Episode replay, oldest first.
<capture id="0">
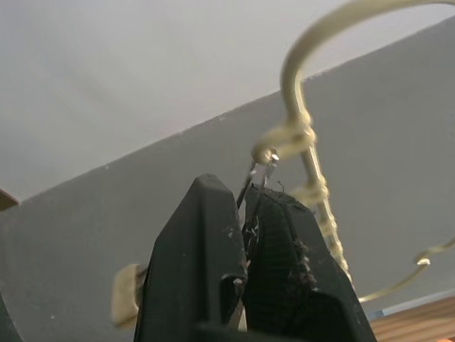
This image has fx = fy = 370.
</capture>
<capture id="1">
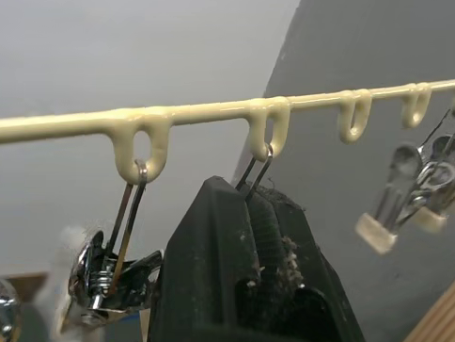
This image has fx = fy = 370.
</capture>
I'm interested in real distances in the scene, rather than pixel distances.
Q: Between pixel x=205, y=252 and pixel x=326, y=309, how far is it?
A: ~0.023m
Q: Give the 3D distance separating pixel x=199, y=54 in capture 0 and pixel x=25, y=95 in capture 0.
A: ~0.310m
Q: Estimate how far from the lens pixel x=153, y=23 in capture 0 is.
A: ~0.576m
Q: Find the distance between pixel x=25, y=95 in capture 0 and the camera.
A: ~0.624m
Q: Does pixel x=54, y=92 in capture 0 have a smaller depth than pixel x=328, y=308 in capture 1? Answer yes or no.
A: No
